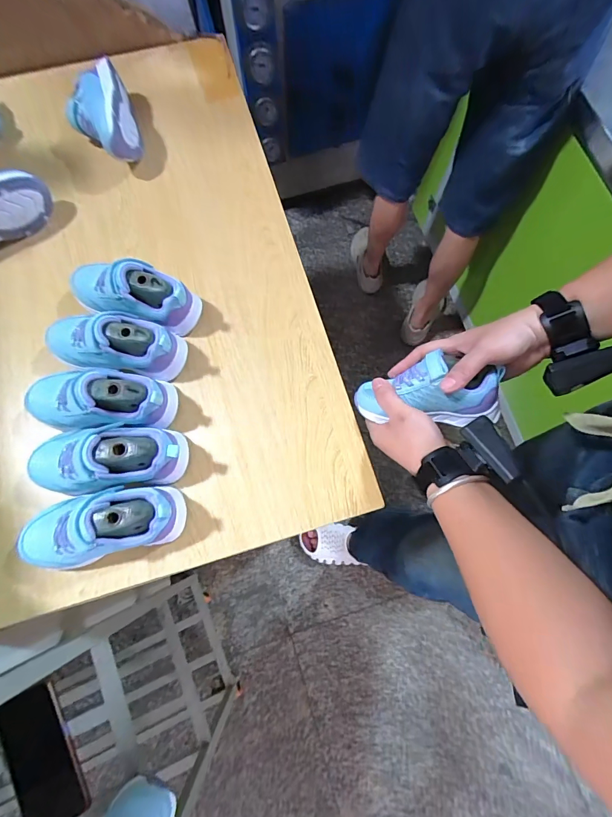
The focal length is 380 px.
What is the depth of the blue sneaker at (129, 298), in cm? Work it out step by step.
Edge pixels: (73, 272), (202, 311)
Actual size across the line of sight ≈ 16.3 cm
Size in the image = √((202 − 73)² + (311 − 272)²) = 135 px
Depth = focal length × actual size ÷ size in the image = 380 × 16.3 ÷ 135 = 45.9 cm
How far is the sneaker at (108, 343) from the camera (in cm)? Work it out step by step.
Edge pixels: (45, 333), (187, 357)
Actual size across the line of sight ≈ 16.9 cm
Size in the image = √((187 − 45)² + (357 − 333)²) = 144 px
Depth = focal length × actual size ÷ size in the image = 380 × 16.9 ÷ 144 = 44.6 cm
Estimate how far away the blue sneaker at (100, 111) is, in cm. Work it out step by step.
Edge pixels: (87, 70), (134, 163)
Actual size across the line of sight ≈ 14.6 cm
Size in the image = √((134 − 87)² + (163 − 70)²) = 104 px
Depth = focal length × actual size ÷ size in the image = 380 × 14.6 ÷ 104 = 53.3 cm
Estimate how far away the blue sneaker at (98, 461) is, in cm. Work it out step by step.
Edge pixels: (27, 469), (189, 450)
Actual size across the line of sight ≈ 17.4 cm
Size in the image = √((189 − 27)² + (469 − 450)²) = 163 px
Depth = focal length × actual size ÷ size in the image = 380 × 17.4 ÷ 163 = 40.6 cm
